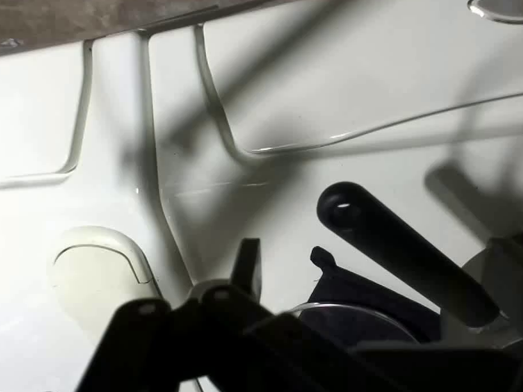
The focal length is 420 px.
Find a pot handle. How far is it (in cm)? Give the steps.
Location: (401, 252)
Endpoints: (394, 276), (423, 237)
Size in pixels = sqrt((423 - 394)**2 + (276 - 237)**2) = 49 px
Physical size ~ 2.7 cm
Distance from the camera = focal length * physical size / size in pixels = 420 * 2.7 / 49 = 23.1 cm
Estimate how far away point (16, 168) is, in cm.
42.9
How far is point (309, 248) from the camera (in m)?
0.40
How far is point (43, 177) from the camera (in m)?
0.42
